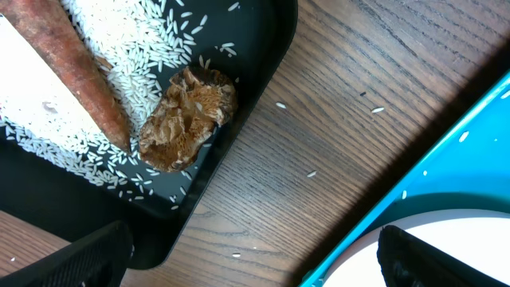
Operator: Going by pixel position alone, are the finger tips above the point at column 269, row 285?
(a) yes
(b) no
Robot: (a)
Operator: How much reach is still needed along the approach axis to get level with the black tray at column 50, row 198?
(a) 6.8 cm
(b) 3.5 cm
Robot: (a)
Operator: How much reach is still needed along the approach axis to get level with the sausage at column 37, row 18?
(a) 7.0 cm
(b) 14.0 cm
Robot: (a)
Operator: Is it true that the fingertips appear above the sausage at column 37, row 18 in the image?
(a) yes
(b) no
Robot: (b)
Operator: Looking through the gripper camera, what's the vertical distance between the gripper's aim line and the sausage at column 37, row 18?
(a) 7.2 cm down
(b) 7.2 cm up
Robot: (b)
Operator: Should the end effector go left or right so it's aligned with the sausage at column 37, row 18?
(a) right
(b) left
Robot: (b)
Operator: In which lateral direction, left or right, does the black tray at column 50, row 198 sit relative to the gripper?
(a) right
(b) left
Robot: (b)
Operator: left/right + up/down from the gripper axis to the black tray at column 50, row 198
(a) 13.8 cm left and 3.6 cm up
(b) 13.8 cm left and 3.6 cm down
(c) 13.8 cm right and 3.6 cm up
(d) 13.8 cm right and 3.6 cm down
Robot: (b)
